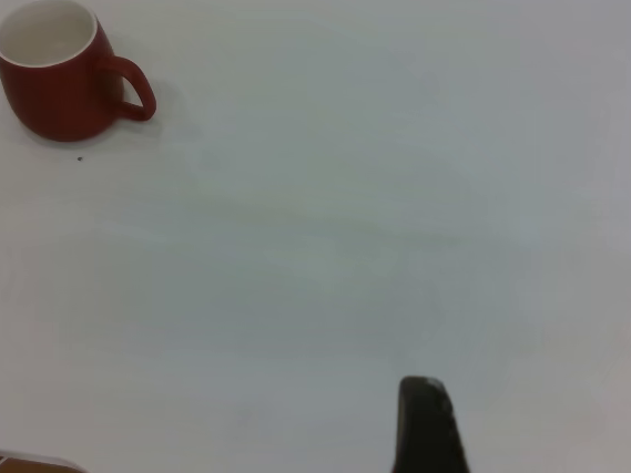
The photo places the point at (288, 197) at a depth of 561 millimeters.
The range from the camera to the point at (309, 99) is 618 millimeters.
The estimated distance from the point at (309, 99) to the point at (252, 304) is 212 millimeters.
Depth comparison of the point at (111, 144) and the point at (553, 462): the farther is the point at (111, 144).
Along the camera's viewing axis, the point at (252, 304) is 510 millimeters out.
The point at (37, 384) has a depth from the camera of 472 millimeters.
Seen from the camera, the point at (604, 355) lies at a depth of 498 millimeters.
The segment joining the point at (604, 355) and the point at (111, 144) has a length of 429 millimeters.
